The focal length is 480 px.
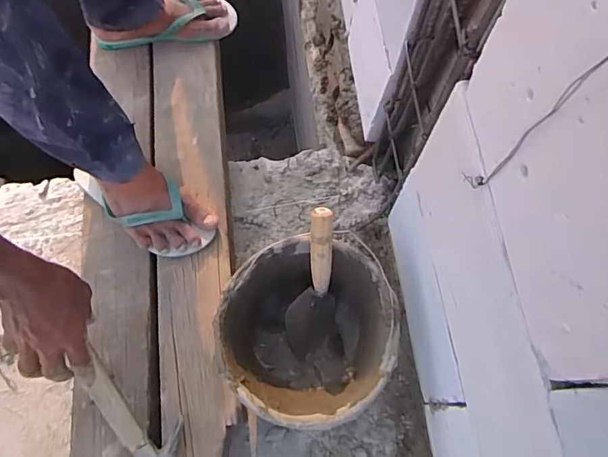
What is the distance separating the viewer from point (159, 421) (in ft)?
2.280

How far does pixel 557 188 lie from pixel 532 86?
76mm

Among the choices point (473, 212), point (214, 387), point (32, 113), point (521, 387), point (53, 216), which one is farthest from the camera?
point (53, 216)

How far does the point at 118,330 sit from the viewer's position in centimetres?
72.9

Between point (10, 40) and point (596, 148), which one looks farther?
point (10, 40)

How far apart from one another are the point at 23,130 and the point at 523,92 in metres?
0.582

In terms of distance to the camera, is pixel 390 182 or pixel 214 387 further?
pixel 390 182

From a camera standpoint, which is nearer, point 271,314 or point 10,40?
point 10,40

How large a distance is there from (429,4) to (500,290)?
0.339 metres

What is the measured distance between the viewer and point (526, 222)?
0.371 metres

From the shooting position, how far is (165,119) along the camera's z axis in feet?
2.796

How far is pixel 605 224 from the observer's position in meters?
0.280

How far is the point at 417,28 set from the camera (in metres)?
0.592

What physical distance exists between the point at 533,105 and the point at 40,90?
20.52 inches

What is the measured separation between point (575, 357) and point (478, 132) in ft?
0.689

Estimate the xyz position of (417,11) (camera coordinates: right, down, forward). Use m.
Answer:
(0.136, -0.260, 0.577)

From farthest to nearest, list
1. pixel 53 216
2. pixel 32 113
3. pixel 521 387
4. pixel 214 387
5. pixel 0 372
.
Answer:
pixel 53 216 → pixel 0 372 → pixel 214 387 → pixel 32 113 → pixel 521 387

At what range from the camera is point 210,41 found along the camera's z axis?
2.943 feet

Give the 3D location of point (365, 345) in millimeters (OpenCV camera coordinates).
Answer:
(93, 175, 722)

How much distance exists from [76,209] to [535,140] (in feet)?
2.574

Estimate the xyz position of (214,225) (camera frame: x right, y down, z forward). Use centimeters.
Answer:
(-14.4, -0.5, 77.3)

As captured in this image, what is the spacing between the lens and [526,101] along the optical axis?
34.9cm

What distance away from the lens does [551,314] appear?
348 mm
